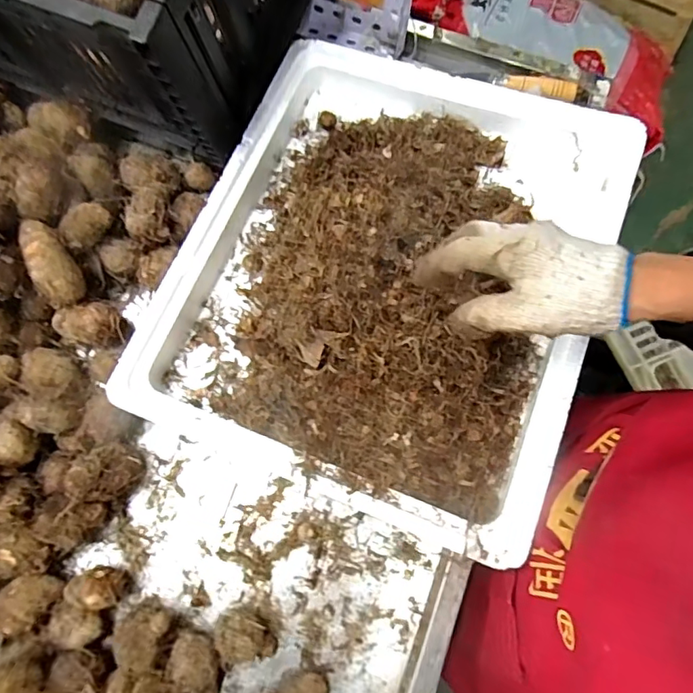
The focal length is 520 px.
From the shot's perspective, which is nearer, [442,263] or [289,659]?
[442,263]

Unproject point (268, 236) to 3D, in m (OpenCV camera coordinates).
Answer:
(-0.080, -0.112, 0.528)

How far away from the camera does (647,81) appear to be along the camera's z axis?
1115 millimetres

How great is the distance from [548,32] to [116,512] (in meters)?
1.25

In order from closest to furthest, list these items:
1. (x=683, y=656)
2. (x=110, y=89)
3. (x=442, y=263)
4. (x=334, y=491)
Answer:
1. (x=683, y=656)
2. (x=442, y=263)
3. (x=334, y=491)
4. (x=110, y=89)

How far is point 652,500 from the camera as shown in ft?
0.81

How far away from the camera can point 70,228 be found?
0.49 metres

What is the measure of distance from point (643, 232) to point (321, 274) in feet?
3.95

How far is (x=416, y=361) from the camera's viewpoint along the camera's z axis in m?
0.45

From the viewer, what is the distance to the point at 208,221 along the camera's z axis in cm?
51.6

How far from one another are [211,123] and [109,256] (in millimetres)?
166

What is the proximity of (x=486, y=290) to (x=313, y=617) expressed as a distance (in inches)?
12.53

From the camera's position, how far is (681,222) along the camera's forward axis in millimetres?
1332

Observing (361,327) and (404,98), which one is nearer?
(361,327)

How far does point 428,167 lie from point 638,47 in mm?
950

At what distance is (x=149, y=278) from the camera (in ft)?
1.70

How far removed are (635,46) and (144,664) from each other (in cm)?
140.5

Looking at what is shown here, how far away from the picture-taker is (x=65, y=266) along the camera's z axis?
0.49 metres

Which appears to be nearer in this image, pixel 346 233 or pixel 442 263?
pixel 442 263

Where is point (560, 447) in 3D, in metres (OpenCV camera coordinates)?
(0.171, 0.080, 0.418)

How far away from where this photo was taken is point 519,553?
0.40 meters

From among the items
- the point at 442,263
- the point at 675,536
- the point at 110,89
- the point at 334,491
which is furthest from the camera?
the point at 110,89

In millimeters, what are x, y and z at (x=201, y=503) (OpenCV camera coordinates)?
(-136, 147, 491)
